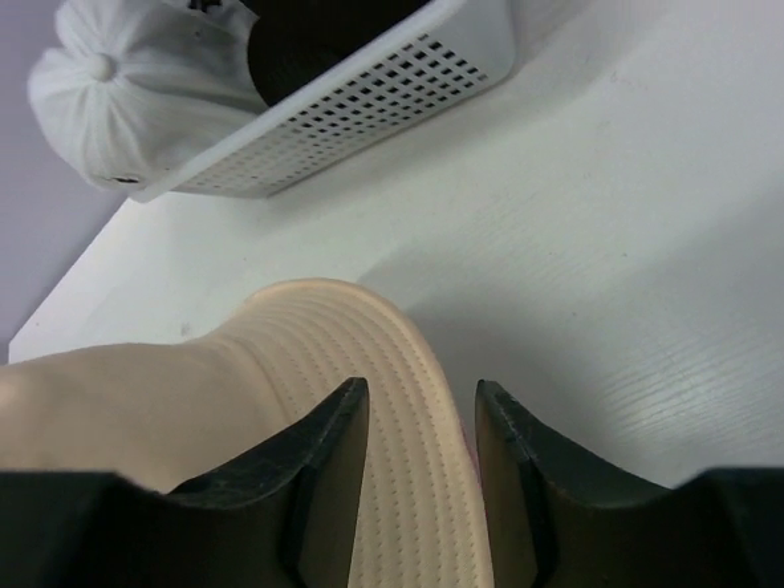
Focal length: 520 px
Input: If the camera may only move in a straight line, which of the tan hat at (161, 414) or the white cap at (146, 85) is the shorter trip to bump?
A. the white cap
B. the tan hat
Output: B
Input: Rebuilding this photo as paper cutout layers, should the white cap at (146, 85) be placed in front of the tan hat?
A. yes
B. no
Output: B
